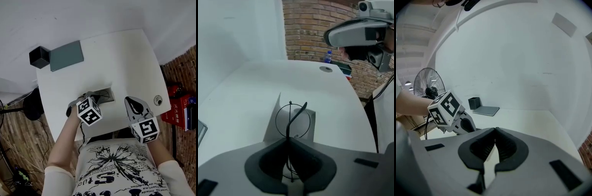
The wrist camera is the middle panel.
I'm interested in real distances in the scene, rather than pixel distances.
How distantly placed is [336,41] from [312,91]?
0.171 metres

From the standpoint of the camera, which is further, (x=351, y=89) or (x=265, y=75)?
(x=265, y=75)

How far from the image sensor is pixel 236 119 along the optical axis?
6.46 inches

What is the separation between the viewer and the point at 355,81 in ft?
3.735

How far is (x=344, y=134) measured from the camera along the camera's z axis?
156mm

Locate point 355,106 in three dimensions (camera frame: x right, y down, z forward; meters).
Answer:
(0.199, 0.024, 0.218)

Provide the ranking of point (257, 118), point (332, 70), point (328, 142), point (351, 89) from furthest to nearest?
point (332, 70) → point (351, 89) → point (257, 118) → point (328, 142)

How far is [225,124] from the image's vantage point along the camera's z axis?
0.147 meters

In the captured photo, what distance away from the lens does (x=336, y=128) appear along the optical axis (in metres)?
0.167

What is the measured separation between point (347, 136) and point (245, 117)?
271 millimetres

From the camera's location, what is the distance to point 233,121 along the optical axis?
0.157 meters

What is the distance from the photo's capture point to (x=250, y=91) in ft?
0.787

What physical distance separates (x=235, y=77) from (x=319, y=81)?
1.343ft

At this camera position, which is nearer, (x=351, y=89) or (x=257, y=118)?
(x=257, y=118)

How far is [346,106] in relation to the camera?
21.5cm

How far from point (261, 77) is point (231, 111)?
191mm

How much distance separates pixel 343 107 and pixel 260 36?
0.870 metres

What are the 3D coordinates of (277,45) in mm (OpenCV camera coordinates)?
(-181, -554, 665)

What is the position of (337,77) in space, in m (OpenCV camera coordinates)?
(0.201, -0.099, 0.332)

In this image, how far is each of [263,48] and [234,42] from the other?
0.399 metres

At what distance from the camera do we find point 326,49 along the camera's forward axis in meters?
0.855

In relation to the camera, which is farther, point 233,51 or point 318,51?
point 318,51

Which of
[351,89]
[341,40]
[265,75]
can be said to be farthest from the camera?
[265,75]
